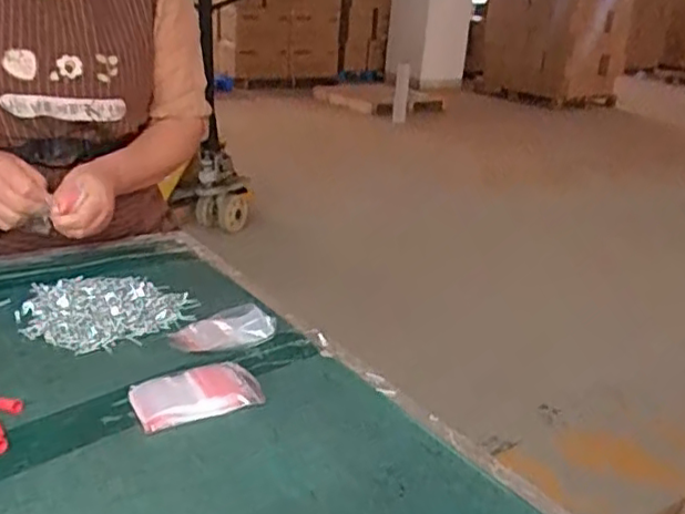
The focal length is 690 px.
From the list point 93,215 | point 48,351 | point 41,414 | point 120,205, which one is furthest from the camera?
point 120,205

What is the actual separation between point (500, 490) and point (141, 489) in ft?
0.956

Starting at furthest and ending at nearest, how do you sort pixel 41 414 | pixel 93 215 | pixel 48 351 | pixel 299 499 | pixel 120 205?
1. pixel 120 205
2. pixel 93 215
3. pixel 48 351
4. pixel 41 414
5. pixel 299 499

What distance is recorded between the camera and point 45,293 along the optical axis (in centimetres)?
82.8

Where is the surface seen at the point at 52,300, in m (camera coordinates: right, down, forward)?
(-0.335, 0.051, 0.802)

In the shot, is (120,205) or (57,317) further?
(120,205)

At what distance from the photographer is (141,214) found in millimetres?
1123

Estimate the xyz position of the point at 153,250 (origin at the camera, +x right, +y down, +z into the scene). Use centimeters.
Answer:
(-27.3, -0.9, 100.3)

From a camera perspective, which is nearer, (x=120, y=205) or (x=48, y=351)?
(x=48, y=351)

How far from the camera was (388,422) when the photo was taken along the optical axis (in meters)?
0.655

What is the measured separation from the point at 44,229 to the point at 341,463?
0.572m

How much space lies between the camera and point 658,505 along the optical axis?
168.6 centimetres

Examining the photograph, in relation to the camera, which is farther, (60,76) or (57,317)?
(60,76)

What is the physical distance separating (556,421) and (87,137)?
158.7 cm

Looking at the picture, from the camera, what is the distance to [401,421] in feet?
2.159

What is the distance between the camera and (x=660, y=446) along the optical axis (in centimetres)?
179.6

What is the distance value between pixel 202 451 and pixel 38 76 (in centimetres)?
61.6

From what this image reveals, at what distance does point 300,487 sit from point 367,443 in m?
0.086

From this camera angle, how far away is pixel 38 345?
739 mm

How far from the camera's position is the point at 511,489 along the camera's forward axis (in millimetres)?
584

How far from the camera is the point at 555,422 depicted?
2064 mm

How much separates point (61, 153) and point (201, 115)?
0.798ft

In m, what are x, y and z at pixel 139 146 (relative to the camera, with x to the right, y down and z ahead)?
(-0.312, -0.169, 1.063)
